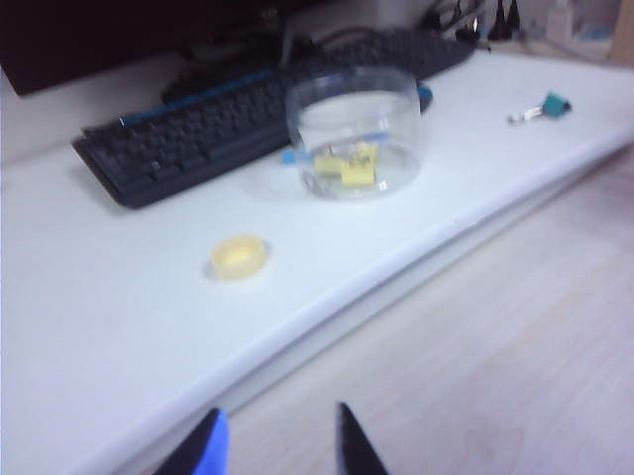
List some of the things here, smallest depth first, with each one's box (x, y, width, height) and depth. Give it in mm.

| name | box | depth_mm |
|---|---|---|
| yellow tape roll | [211, 236, 55, 44] | 290 |
| clear plastic container | [286, 67, 134, 131] | 303 |
| yellow cube | [354, 142, 24, 23] | 312 |
| yellow cube | [341, 162, 34, 24] | 321 |
| yellow cube | [314, 155, 31, 19] | 324 |
| teal binder clip | [508, 92, 64, 33] | 386 |
| black keyboard | [72, 30, 401, 178] | 396 |
| black monitor | [0, 0, 317, 95] | 420 |
| white bottle | [546, 0, 29, 46] | 617 |

